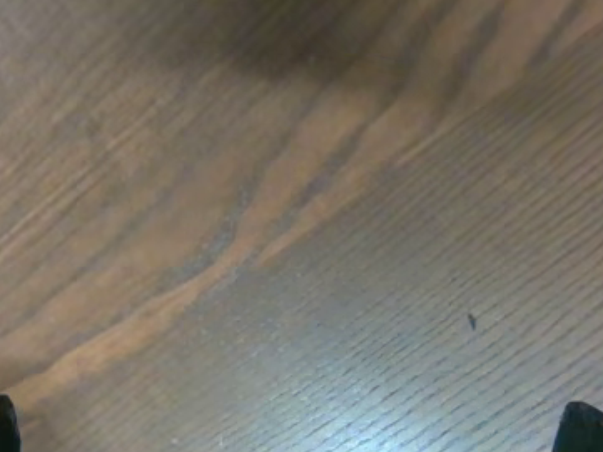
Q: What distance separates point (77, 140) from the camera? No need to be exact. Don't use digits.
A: Twenty-six centimetres.
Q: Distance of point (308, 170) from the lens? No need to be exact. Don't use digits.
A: Twenty-four centimetres.
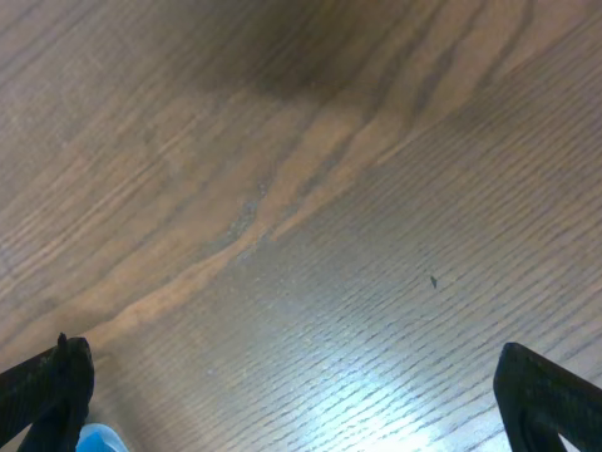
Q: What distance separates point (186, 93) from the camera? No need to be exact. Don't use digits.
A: Twenty-five centimetres.
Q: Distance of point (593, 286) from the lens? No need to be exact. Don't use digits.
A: Twenty-two centimetres.
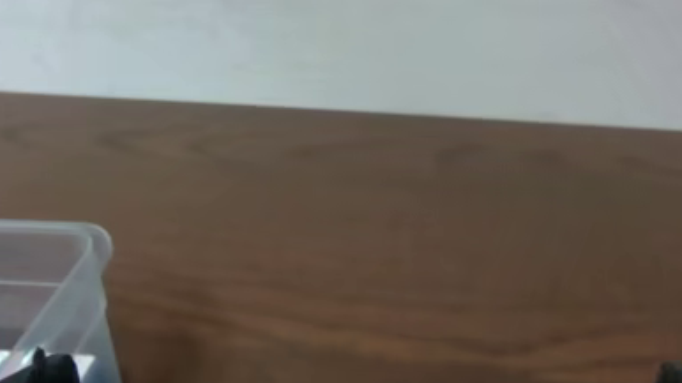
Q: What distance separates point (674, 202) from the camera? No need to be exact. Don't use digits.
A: Forty-five centimetres.
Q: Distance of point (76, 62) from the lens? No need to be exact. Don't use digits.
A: Sixty-four centimetres.
